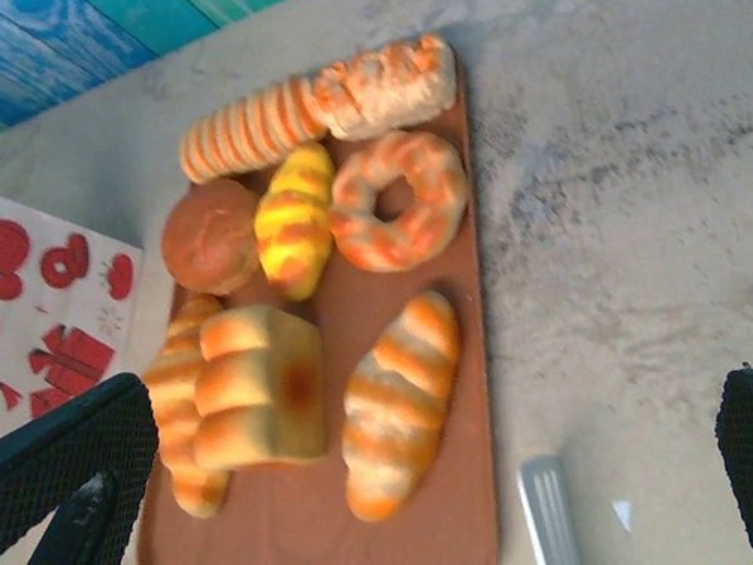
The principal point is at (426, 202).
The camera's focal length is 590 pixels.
Query: the fingertips are the origin. camera axes are x right, y up, z forward. where is the croissant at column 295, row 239, in cm?
Result: (-9.3, 0.7, 31.4)
Query: Where does the doughnut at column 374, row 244 lie, in cm, relative to the point between the gripper's closed fingertips? Use camera axes x right, y up, z forward.
Result: (-3.6, 0.5, 29.2)
Query: Find the small loaf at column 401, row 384 in the camera frame (x right, y up, z forward) and report its coordinates in cm.
Result: (-1.4, -10.4, 33.3)
